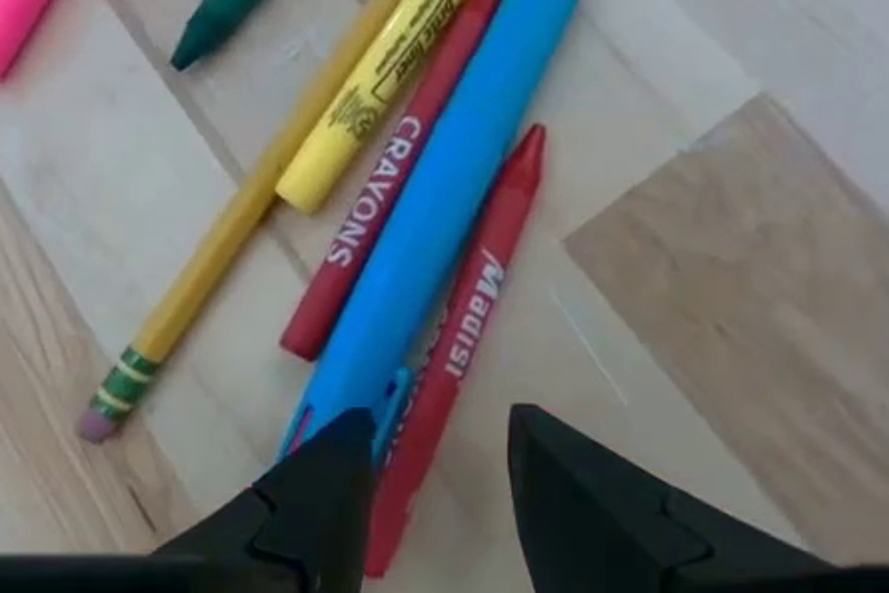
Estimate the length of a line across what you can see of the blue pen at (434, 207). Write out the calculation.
Real span: about 1.4 cm
Opposite edges: (401, 194), (473, 224)
Apparent span = sqrt((473 - 401)^2 + (224 - 194)^2) = 78 px
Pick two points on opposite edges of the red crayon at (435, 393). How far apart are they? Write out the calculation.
Real span: about 8.7 cm
Opposite edges: (365, 574), (540, 126)
Apparent span = sqrt((540 - 365)^2 + (574 - 126)^2) = 481 px
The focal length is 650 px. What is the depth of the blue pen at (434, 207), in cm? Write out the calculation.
Depth = focal length * real span / apparent span = 650 * 1.4 / 78 = 11.7 cm
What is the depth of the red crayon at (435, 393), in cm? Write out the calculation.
Depth = focal length * real span / apparent span = 650 * 8.7 / 481 = 11.8 cm
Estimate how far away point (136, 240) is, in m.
0.138
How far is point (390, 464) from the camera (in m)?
0.115
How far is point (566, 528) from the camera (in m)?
0.080
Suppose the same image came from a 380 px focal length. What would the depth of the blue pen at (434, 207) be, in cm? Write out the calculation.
Depth = focal length * real span / apparent span = 380 * 1.4 / 78 = 6.8 cm
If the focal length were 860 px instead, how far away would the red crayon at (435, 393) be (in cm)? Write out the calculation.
Depth = focal length * real span / apparent span = 860 * 8.7 / 481 = 15.6 cm
